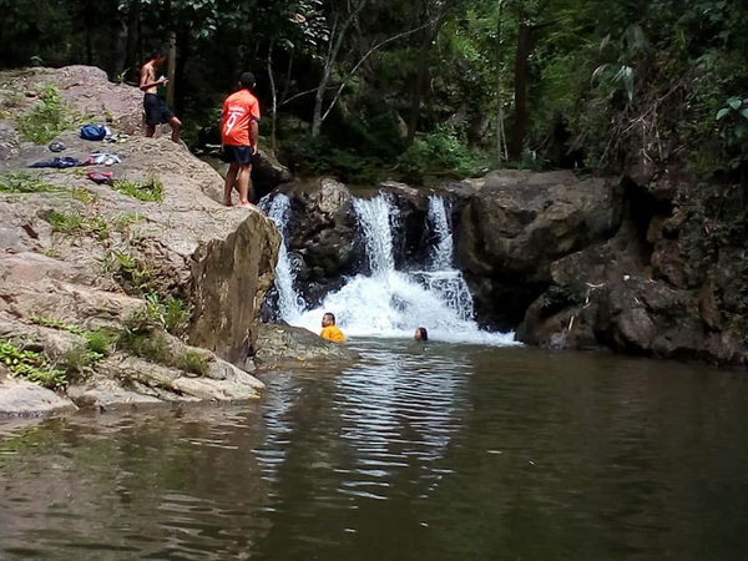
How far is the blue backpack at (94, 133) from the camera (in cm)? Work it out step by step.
Endpoints: (79, 132), (106, 132)
True size ~ 40.1 cm
Size in pixels = 106 - 79 = 27 px
Focal length ~ 930 px
Depth = focal length * true size / size in pixels = 930 * 40.1 / 27 = 1381.2 cm
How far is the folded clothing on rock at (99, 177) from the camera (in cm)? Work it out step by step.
Endpoints: (85, 175), (112, 179)
True size ~ 33.8 cm
Size in pixels = sqrt((112 - 85)**2 + (179 - 175)**2) = 27 px
Depth = focal length * true size / size in pixels = 930 * 33.8 / 27 = 1164.2 cm
